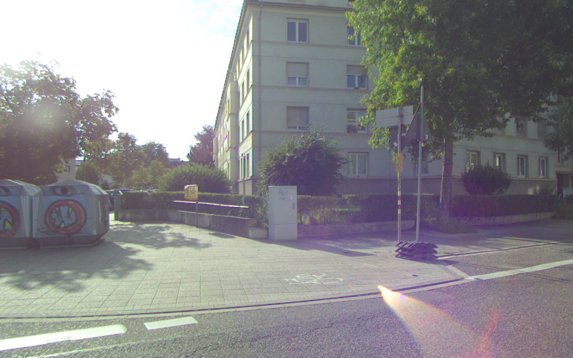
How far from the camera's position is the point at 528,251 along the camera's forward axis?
9.44 meters

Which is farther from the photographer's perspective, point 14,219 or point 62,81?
point 62,81

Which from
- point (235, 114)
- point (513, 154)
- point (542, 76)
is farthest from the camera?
point (235, 114)

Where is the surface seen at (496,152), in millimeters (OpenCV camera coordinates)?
(15561, -1917, 32096)

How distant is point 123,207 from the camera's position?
18.3 m

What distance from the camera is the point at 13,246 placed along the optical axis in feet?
31.6

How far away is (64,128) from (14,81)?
336 centimetres

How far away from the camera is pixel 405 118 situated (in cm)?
971

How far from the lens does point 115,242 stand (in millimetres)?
9879

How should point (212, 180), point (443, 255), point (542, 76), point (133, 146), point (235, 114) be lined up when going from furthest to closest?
point (133, 146)
point (235, 114)
point (212, 180)
point (542, 76)
point (443, 255)

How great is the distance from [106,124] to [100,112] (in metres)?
0.63

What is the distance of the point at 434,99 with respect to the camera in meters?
12.4

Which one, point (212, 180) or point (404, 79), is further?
point (212, 180)

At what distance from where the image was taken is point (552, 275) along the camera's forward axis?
7010 mm

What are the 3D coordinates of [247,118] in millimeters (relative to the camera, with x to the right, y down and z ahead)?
(-2840, -4194, 30289)

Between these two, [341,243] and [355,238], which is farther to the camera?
[355,238]

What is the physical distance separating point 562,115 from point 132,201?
20512 millimetres

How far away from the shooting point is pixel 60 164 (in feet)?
72.0

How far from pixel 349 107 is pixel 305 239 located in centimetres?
2074

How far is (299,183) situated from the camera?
17.1 m

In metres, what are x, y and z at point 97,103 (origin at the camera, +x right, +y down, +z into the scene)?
(-9.14, -3.51, 20.11)

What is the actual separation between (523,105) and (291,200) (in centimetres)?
774

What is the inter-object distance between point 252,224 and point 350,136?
19898 millimetres
